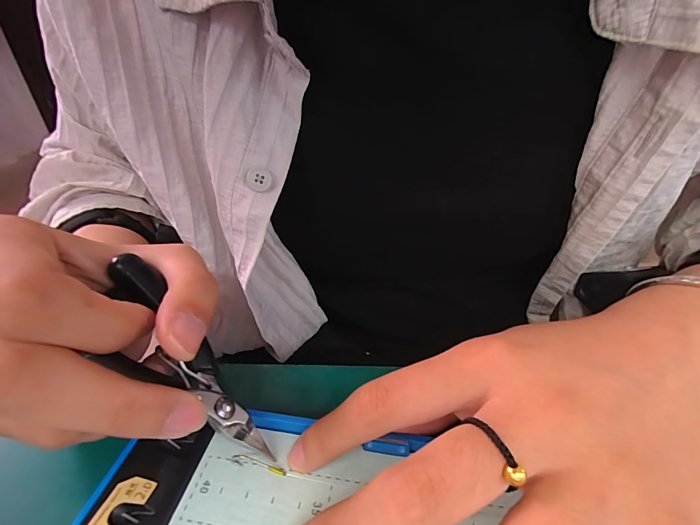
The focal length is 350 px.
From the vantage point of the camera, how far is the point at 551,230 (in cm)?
23.8

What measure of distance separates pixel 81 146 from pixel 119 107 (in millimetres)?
136

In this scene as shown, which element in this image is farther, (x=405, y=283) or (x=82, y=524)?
(x=405, y=283)

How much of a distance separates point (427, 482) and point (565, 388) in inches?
2.15

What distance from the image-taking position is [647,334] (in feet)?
0.45

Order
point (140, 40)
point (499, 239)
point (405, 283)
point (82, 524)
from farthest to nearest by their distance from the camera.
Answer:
point (405, 283) → point (499, 239) → point (140, 40) → point (82, 524)

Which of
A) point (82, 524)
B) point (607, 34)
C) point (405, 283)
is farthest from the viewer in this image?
point (405, 283)

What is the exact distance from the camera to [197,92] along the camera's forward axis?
0.18 meters

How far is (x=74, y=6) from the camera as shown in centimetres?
17.0

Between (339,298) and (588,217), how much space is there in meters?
0.17

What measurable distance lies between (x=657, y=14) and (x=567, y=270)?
127 millimetres

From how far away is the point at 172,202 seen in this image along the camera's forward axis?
0.20 metres

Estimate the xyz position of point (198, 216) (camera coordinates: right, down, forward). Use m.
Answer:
(-0.091, -0.028, 0.209)

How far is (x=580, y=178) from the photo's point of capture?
0.19 m

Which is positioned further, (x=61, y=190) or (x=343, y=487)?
(x=61, y=190)

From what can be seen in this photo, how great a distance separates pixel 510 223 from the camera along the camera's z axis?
0.25 metres

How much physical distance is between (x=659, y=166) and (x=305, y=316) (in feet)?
0.71

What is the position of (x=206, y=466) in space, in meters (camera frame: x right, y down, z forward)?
(-0.056, 0.080, 0.137)

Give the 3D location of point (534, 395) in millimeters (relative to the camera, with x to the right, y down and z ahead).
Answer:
(57, 41, 108)

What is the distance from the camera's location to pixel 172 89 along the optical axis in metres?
0.20

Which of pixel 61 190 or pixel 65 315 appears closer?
pixel 65 315

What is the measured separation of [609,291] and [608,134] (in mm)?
103

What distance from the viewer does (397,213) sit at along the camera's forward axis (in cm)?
28.2
